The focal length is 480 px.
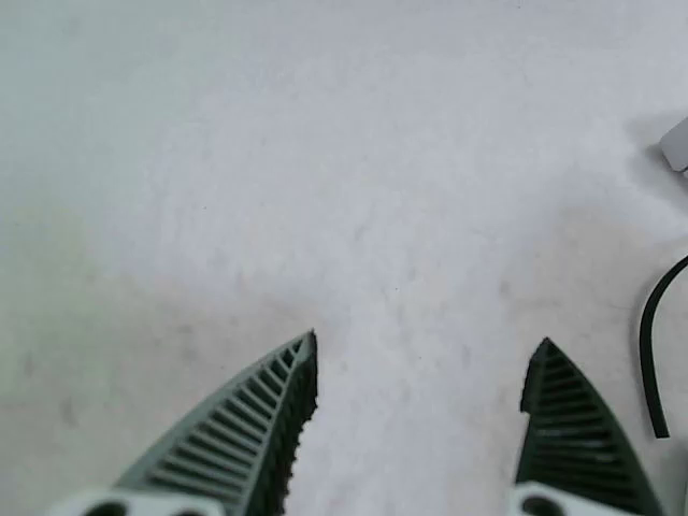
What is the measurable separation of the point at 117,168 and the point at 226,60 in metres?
0.082

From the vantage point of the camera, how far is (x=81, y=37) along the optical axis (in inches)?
10.37

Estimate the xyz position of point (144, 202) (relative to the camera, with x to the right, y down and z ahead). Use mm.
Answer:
(-93, -25, 226)

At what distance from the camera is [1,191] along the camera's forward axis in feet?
0.740

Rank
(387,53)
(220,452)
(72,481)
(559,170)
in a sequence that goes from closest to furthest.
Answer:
1. (220,452)
2. (72,481)
3. (559,170)
4. (387,53)

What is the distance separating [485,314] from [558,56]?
0.524ft

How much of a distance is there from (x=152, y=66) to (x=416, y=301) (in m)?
0.185

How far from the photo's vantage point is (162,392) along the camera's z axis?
0.194m

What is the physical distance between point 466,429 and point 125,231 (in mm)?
169

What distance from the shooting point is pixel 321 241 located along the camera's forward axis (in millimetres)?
222

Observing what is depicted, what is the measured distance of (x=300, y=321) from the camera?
0.207 m

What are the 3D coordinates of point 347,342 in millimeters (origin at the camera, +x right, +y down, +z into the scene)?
(2, 36, 204)

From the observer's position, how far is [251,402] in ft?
0.311

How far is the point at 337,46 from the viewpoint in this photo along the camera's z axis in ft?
0.878

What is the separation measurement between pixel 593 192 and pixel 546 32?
105mm

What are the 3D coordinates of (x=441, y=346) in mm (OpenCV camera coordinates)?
(41, 38, 205)

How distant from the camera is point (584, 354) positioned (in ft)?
0.677

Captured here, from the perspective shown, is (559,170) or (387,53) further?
(387,53)

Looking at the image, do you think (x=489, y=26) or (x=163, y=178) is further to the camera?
(x=489, y=26)

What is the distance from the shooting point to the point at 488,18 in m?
0.280

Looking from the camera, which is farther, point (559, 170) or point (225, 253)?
point (559, 170)

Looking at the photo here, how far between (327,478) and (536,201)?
15.7 centimetres

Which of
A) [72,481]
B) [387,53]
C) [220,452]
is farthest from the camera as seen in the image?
[387,53]
